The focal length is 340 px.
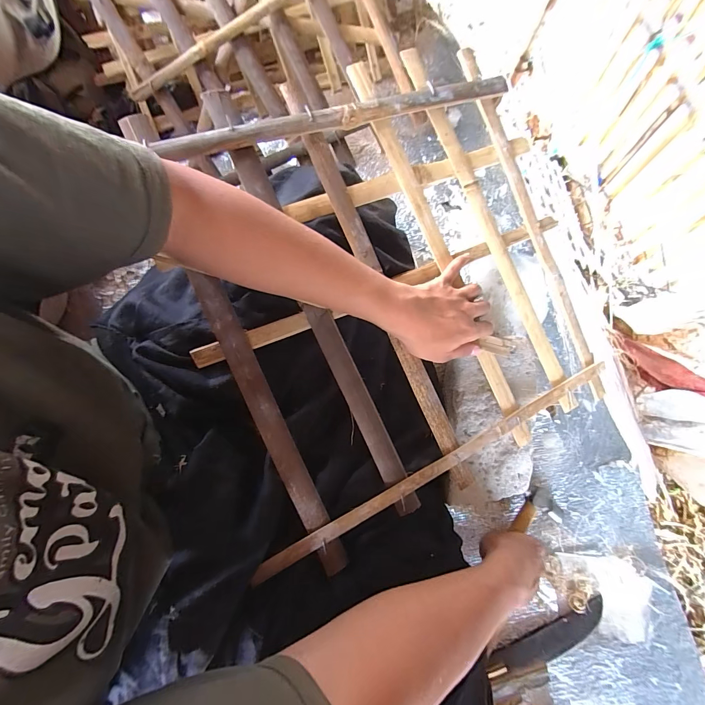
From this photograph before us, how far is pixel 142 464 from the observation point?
313 millimetres

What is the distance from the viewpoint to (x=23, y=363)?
21.2 centimetres

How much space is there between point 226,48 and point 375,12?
0.264m

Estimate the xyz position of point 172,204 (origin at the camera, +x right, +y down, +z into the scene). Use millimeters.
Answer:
(-148, -122, 278)

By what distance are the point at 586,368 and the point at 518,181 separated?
0.915ft

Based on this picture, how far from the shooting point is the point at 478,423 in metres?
0.457

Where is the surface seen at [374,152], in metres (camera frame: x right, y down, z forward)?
(0.042, -0.377, 0.637)

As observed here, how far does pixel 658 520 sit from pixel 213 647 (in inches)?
47.74

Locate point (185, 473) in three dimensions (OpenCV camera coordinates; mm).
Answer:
(-174, 126, 352)

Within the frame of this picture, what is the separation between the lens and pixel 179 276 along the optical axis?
408 millimetres

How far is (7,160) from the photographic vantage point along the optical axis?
0.189 m

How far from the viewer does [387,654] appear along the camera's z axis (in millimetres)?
261

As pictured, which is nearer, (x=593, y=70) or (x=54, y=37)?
(x=54, y=37)

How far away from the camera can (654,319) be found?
986mm

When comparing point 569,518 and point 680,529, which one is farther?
point 680,529

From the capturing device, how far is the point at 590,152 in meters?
1.316

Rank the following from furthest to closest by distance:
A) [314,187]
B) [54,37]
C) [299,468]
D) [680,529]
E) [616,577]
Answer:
1. [680,529]
2. [54,37]
3. [616,577]
4. [314,187]
5. [299,468]

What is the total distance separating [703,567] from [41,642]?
54.85 inches

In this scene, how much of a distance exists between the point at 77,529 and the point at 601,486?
64.8 centimetres

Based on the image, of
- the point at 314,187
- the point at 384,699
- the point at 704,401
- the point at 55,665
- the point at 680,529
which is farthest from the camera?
the point at 680,529

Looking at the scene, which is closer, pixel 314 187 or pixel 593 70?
pixel 314 187

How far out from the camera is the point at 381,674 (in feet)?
0.812

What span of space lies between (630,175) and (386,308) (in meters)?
1.393
